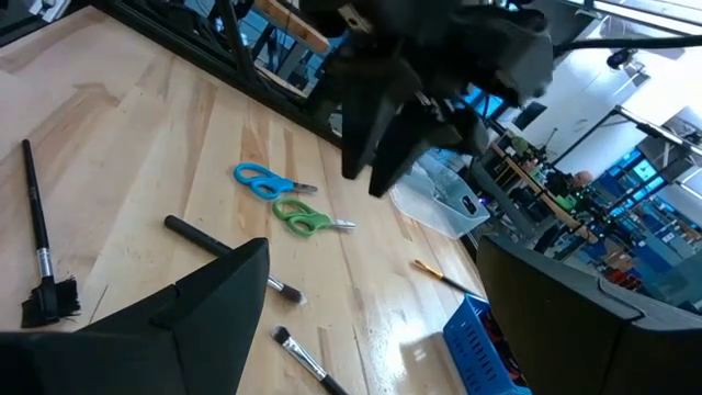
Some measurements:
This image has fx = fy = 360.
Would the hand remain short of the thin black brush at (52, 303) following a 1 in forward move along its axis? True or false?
true
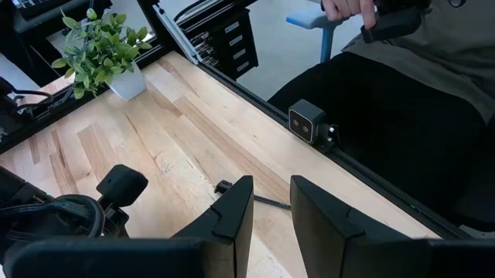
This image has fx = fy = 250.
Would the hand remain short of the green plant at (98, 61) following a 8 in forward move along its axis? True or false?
true
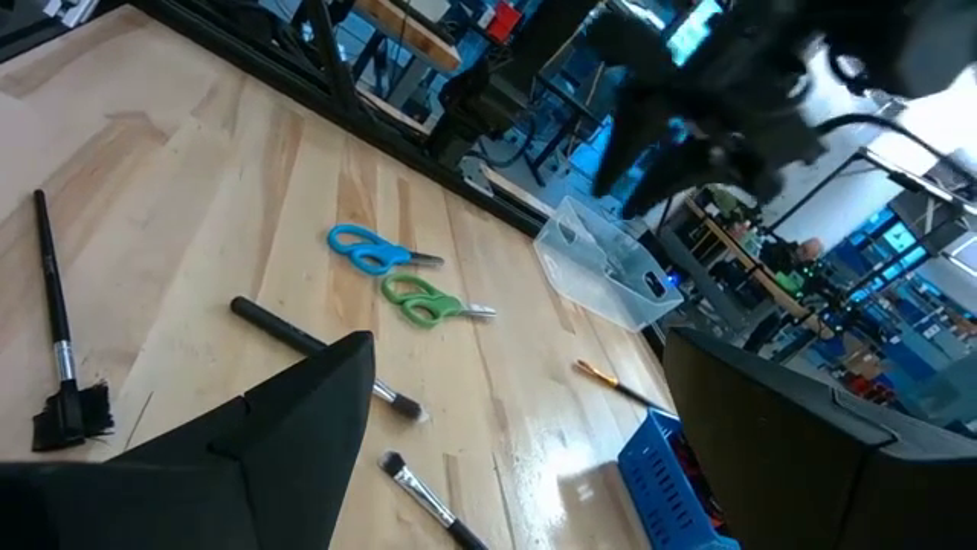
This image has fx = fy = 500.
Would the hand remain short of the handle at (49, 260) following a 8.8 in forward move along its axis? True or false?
false
